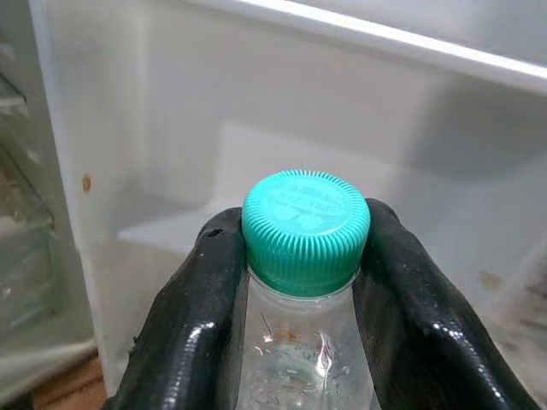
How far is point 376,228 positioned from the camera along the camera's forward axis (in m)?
0.081

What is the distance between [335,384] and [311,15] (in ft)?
0.576

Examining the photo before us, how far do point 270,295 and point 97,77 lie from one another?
0.245 meters

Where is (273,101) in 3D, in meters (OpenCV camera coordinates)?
(0.000, -0.076, 0.264)

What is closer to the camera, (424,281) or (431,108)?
(424,281)

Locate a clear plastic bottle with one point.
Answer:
(298, 367)

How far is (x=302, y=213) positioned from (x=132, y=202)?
0.283 meters

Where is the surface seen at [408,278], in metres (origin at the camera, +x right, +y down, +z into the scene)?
(0.025, 0.014, 0.065)

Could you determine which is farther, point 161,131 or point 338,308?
point 161,131

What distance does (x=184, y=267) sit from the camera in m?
0.071

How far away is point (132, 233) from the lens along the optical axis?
31.0 centimetres

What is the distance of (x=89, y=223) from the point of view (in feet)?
0.972

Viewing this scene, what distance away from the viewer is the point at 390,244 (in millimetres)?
74

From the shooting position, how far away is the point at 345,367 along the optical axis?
10.3cm

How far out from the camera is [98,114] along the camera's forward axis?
27.2 cm

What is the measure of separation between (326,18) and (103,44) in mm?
162

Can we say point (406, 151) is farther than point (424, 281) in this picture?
Yes

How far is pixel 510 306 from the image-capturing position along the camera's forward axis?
0.241 metres
